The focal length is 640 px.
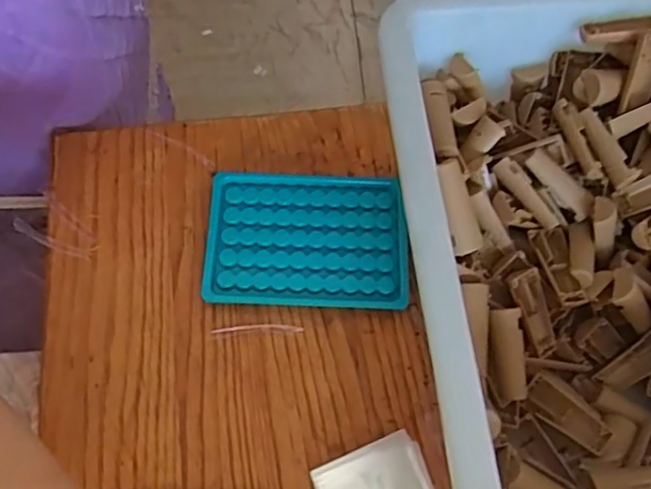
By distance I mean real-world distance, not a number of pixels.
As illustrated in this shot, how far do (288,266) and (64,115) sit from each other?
20.3cm

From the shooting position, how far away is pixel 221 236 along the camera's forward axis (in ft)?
1.399

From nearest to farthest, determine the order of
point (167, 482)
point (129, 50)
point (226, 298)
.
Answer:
point (167, 482) → point (226, 298) → point (129, 50)

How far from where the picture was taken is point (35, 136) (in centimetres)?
46.7

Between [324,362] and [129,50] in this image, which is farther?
[129,50]

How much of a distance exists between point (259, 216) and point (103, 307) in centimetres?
11.7

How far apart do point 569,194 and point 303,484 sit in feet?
0.744

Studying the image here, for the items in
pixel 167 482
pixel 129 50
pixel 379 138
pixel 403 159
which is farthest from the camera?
pixel 129 50

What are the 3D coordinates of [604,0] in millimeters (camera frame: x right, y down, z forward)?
(161, -140, 374)

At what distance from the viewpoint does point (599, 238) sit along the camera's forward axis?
0.370 meters

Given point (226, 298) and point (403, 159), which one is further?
point (226, 298)

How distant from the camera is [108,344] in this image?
39.8 cm

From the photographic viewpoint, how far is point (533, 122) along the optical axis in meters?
0.394

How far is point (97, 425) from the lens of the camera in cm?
38.0

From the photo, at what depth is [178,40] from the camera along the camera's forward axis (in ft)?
3.924

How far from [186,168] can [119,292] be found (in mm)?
101

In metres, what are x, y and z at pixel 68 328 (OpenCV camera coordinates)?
(-0.163, 0.053, 0.403)

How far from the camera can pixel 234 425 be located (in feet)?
1.256

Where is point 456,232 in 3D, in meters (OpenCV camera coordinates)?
(0.070, -0.006, 0.343)

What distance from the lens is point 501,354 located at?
349mm

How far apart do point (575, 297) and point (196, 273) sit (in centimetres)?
23.2

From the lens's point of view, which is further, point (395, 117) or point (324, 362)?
point (324, 362)

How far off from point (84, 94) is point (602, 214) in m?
0.357
